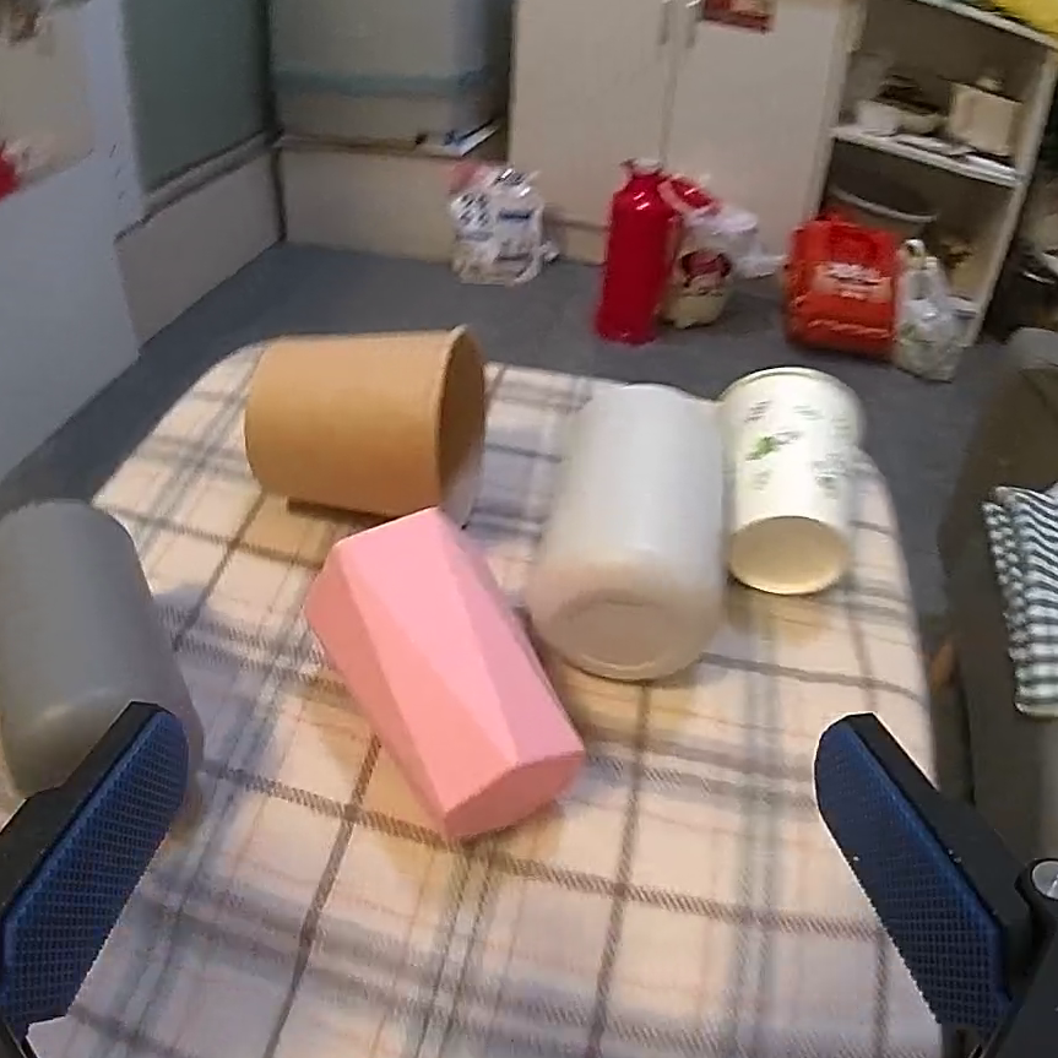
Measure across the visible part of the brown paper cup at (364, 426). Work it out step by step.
Real size ≈ 7.5 cm
Edges: (362, 513), (368, 336)
Size in the image = sqrt((368 - 362)^2 + (513 - 336)^2) = 177 px
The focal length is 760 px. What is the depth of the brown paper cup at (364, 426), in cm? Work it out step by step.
Distance from the camera = focal length * real size / size in the image = 760 * 7.5 / 177 = 32.2 cm
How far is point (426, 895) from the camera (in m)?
0.22
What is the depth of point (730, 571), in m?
0.33
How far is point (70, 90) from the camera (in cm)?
100.5
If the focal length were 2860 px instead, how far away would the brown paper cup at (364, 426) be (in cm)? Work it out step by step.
Distance from the camera = focal length * real size / size in the image = 2860 * 7.5 / 177 = 121.2 cm
